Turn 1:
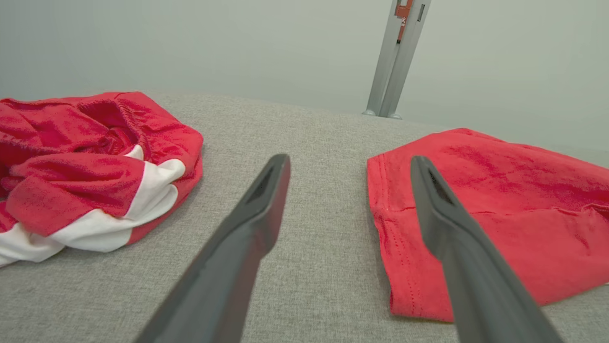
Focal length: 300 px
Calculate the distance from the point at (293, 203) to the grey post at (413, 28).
Roughly 553 mm
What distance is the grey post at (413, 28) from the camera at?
Roughly 619 mm
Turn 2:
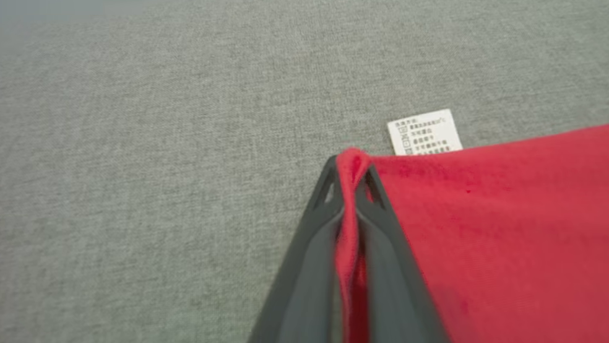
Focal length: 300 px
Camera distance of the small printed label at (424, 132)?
Roughly 114 mm
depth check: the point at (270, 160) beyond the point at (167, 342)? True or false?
True
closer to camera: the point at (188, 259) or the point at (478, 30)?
The point at (188, 259)
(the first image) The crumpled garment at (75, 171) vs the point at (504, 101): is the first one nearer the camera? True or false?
True
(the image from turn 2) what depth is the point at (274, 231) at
Roughly 107 mm
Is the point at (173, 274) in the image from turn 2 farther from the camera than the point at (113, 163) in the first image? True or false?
False
